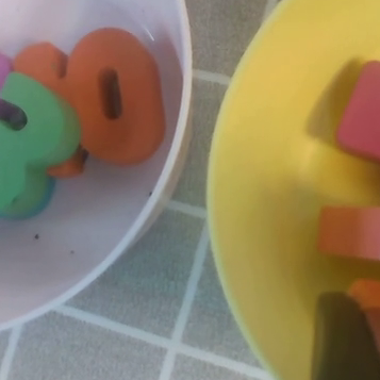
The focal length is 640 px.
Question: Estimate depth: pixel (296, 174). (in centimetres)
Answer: 17.4cm

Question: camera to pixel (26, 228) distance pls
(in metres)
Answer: 0.197m

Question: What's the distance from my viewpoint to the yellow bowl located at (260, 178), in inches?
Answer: 6.3in

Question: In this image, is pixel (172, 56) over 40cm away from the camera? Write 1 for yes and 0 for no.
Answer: 0

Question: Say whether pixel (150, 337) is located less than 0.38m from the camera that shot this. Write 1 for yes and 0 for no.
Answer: 1

